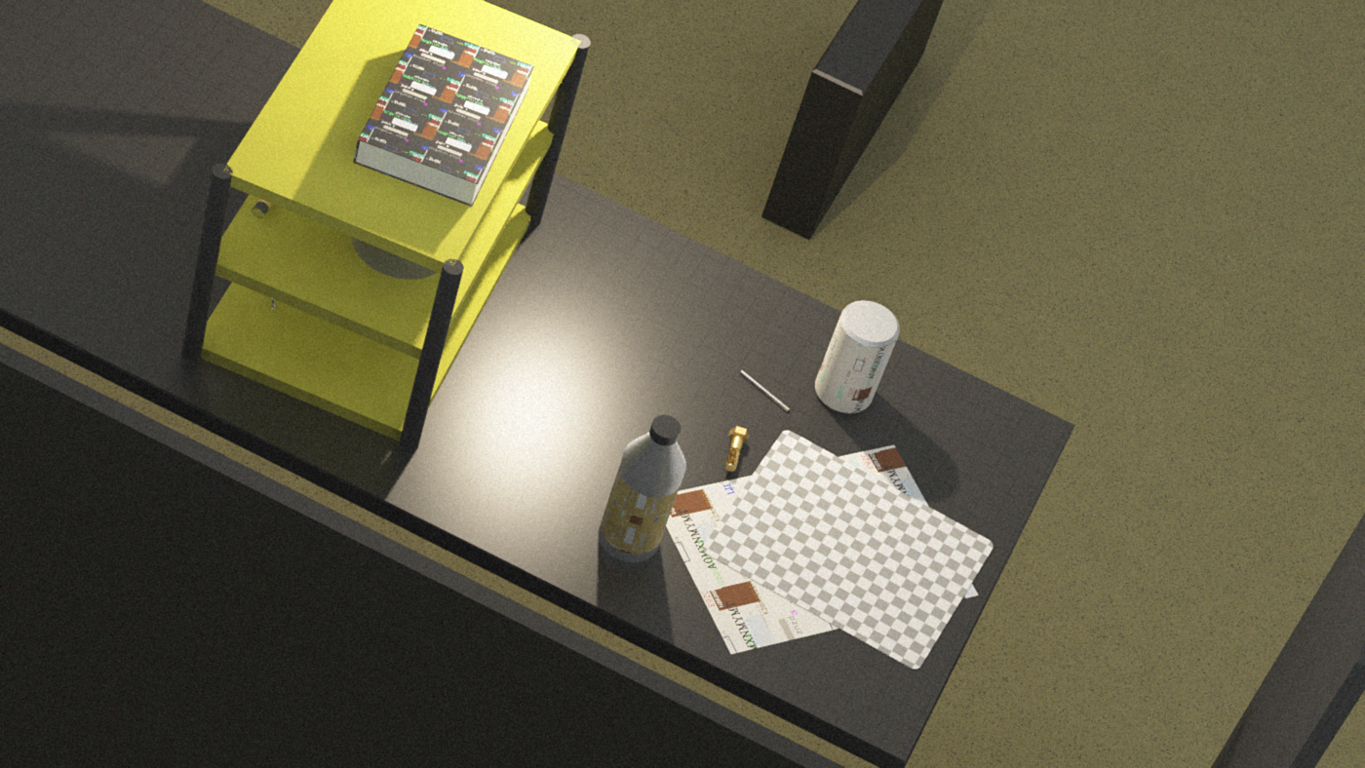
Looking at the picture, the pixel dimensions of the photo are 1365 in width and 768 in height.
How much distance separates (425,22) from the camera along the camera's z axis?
3.584m

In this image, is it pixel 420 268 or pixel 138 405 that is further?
pixel 138 405

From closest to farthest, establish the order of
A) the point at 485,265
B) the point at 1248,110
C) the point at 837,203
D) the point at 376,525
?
the point at 485,265
the point at 376,525
the point at 837,203
the point at 1248,110

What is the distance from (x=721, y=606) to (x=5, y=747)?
782 millimetres

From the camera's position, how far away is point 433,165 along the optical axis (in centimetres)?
340.6

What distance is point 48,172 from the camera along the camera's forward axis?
3718 millimetres

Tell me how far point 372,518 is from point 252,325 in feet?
2.767

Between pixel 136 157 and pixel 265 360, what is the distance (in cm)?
32.5

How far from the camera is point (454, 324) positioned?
12.083ft

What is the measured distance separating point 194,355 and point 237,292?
0.321ft

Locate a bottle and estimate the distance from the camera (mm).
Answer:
[643, 493], 3461 mm

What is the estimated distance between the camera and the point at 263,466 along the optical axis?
14.576 feet

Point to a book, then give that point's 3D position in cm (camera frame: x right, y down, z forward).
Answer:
(444, 115), at (-24.2, -27.3, 345.4)

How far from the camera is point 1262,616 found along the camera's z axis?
465.3 centimetres

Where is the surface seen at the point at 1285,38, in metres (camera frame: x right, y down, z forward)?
(0.967, -0.554, 5.449)

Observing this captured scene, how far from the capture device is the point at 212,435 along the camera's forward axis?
445.7 centimetres

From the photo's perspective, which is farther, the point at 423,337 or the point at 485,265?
the point at 485,265

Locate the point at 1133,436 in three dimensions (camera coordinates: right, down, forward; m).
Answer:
(0.639, 0.074, 4.817)

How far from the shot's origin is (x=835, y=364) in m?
3.699
